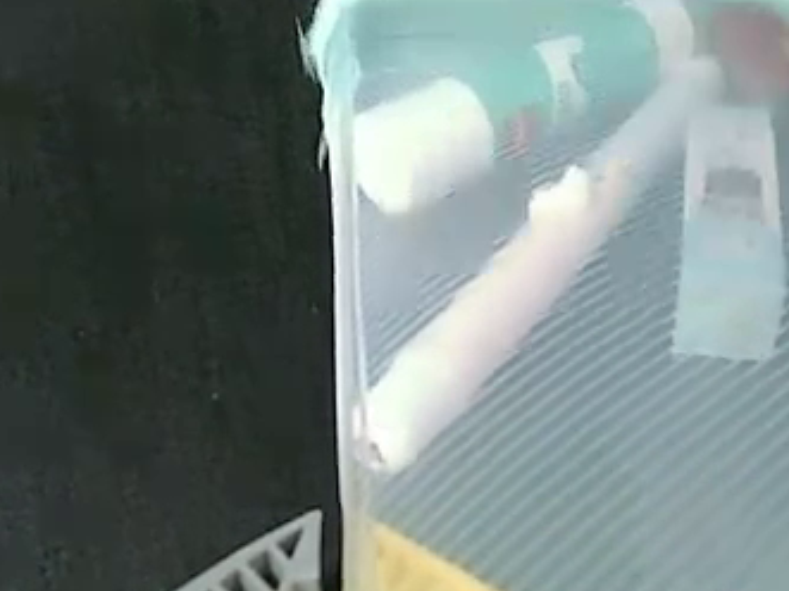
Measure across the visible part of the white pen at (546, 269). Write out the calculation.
Actual size ~ 1.6 cm
Opposite edges: (509, 238), (568, 288)
Size in pixels = sqrt((568 - 509)**2 + (288 - 238)**2) = 77 px
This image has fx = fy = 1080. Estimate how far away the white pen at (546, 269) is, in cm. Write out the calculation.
Depth = focal length * actual size / size in pixels = 1080 * 1.6 / 77 = 22.4 cm
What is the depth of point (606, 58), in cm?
24.3
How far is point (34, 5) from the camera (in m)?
0.270
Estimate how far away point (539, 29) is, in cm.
24.4
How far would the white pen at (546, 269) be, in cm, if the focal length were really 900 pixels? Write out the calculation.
Depth = focal length * actual size / size in pixels = 900 * 1.6 / 77 = 18.7 cm
